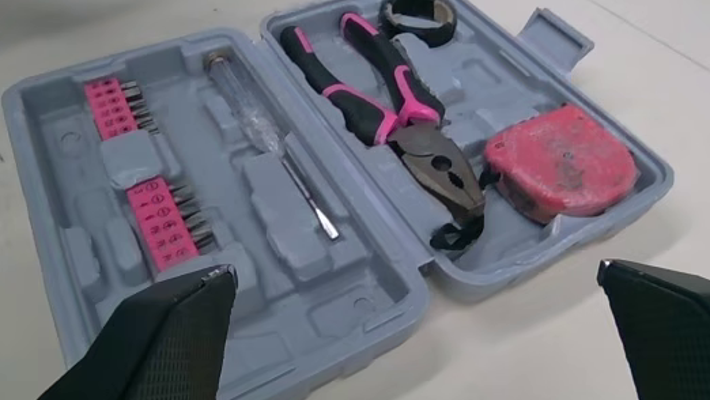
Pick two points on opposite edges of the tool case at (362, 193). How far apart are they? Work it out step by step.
True size ~ 24.9 cm
Opposite edges: (44, 280), (618, 124)
Apparent size = sqrt((618 - 44)**2 + (280 - 124)**2) = 595 px
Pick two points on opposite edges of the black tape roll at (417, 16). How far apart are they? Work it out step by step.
True size ~ 4.4 cm
Opposite edges: (381, 7), (454, 27)
Apparent size = sqrt((454 - 381)**2 + (27 - 7)**2) = 76 px
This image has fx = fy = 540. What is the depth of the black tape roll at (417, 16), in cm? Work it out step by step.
Distance from the camera = focal length * true size / apparent size = 540 * 4.4 / 76 = 31.3 cm
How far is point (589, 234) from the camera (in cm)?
21.2
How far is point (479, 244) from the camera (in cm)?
21.7
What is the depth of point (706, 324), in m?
0.069
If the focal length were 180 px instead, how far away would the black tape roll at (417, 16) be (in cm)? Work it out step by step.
Distance from the camera = focal length * true size / apparent size = 180 * 4.4 / 76 = 10.4 cm
